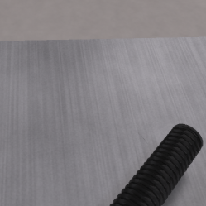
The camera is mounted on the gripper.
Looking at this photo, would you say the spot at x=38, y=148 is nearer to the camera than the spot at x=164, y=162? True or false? False
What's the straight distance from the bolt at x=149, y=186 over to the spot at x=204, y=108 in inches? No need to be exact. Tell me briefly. Roughly 3 inches.
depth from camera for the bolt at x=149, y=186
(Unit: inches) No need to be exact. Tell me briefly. Its depth is about 5 inches.
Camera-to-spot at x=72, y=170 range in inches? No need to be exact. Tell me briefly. Close to 6 inches.
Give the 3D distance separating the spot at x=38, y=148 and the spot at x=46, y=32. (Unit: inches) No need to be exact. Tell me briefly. I'd say 62 inches.
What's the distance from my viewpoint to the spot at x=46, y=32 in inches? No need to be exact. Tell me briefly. That's 66 inches.
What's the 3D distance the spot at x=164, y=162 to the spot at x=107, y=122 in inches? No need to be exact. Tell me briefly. ~2 inches
